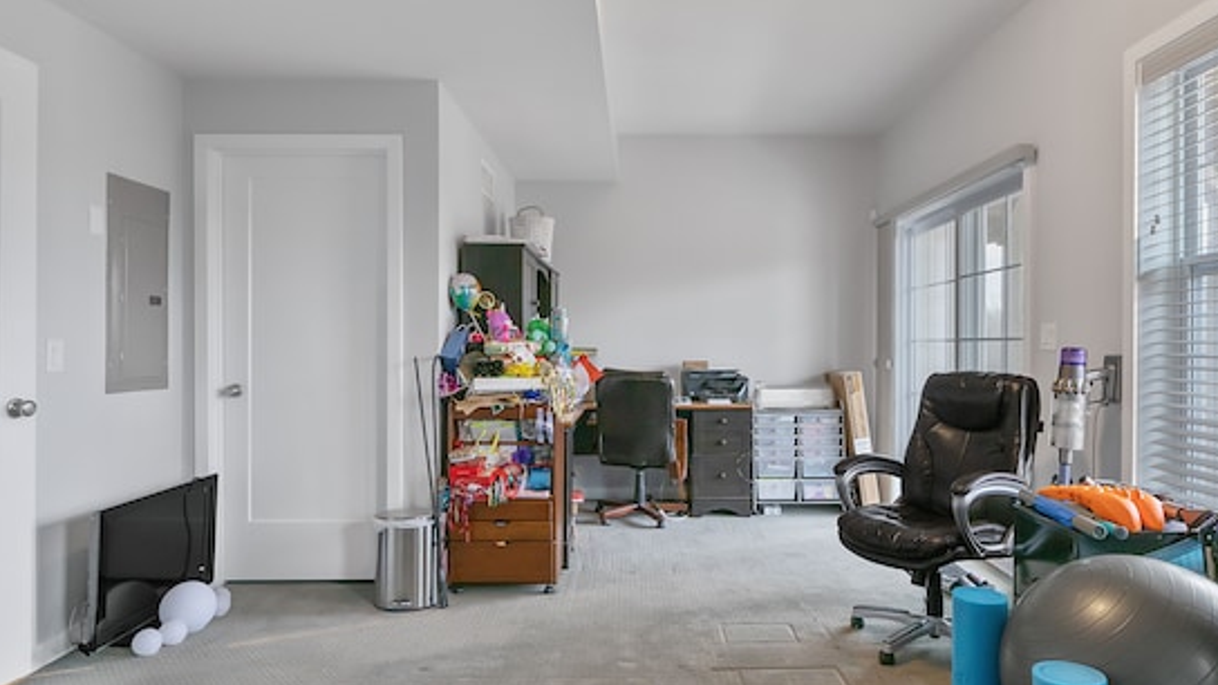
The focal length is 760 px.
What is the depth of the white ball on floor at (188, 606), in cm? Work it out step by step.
Opposite edges: (158, 606), (217, 606)
Actual span: about 23.4 cm
Apparent span = 217 - 158 = 59 px
Distance from the camera = focal length * actual span / apparent span = 760 * 23.4 / 59 = 301.4 cm
